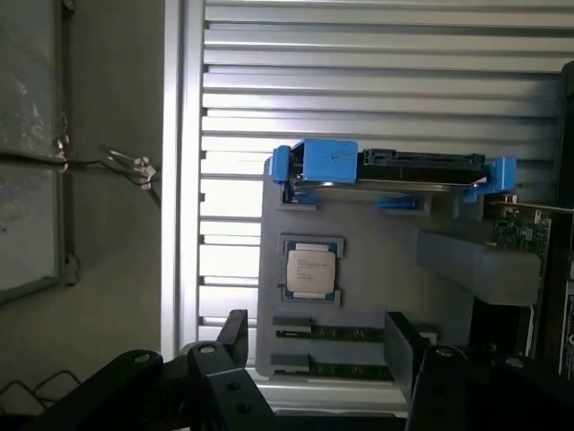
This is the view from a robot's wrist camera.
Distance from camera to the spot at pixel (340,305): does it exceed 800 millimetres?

No.

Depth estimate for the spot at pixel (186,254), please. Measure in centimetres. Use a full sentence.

In this image, the depth of the spot at pixel (186,254) is roughly 33.9 centimetres.

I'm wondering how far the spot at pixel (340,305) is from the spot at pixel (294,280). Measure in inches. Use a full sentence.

The distance from the spot at pixel (294,280) to the spot at pixel (340,305) is 2.0 inches.

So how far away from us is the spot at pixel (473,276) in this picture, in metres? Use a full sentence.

The distance from the camera to the spot at pixel (473,276) is 0.204 metres.

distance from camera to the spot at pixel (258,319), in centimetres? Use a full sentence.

Along the camera's viewing axis, the spot at pixel (258,319) is 33.0 centimetres out.

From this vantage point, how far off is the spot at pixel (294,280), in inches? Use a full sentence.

The camera is separated from the spot at pixel (294,280) by 12.4 inches.

